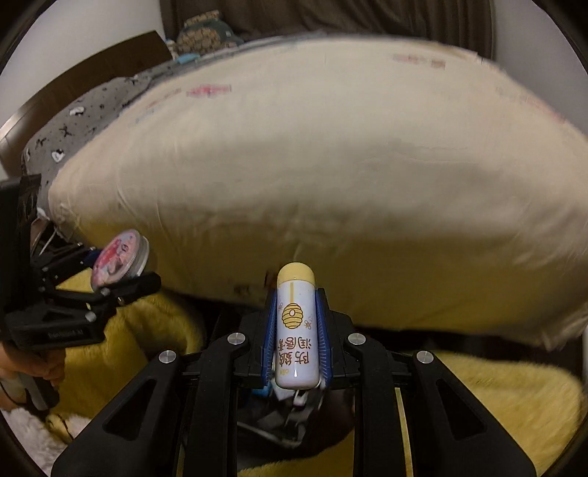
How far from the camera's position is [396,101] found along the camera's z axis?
136mm

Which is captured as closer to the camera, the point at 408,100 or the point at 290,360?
the point at 290,360

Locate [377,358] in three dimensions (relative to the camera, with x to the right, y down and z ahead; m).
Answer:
(0.027, 0.038, 0.063)

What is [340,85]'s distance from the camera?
172mm

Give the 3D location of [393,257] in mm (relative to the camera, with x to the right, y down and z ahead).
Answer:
(68, 11, 142)

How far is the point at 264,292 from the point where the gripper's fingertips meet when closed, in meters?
0.113

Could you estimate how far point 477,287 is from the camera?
0.450ft

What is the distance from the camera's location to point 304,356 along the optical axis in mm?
84

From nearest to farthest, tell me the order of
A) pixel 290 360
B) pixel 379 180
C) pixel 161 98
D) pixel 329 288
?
1. pixel 290 360
2. pixel 379 180
3. pixel 329 288
4. pixel 161 98

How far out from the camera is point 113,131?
342 millimetres

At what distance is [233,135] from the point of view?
0.495 ft

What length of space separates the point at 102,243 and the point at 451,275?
1.410ft

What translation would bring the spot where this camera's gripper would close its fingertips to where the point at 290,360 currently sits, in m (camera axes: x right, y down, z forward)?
(-0.002, 0.012, -0.046)

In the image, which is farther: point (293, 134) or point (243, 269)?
point (243, 269)

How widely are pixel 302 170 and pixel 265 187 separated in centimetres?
2.7

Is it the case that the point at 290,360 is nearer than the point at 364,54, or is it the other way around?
the point at 290,360

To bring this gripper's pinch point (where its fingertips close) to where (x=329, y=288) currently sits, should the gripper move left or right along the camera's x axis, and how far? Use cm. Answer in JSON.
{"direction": "right", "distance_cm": 3.0}

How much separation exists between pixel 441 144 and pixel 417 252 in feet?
0.234

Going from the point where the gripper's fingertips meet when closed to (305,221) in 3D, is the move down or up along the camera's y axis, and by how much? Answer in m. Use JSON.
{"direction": "up", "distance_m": 0.049}

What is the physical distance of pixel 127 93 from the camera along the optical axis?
67.0 cm

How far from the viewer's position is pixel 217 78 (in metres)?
0.332

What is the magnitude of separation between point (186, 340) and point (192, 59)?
5.404ft

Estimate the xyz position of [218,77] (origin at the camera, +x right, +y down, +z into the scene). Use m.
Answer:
(-0.147, -0.324, 0.343)

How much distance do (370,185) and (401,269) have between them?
0.067 metres

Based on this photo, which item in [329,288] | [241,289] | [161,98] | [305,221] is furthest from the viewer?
[161,98]

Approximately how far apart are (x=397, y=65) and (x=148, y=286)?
0.393m

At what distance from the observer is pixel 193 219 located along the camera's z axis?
172 mm
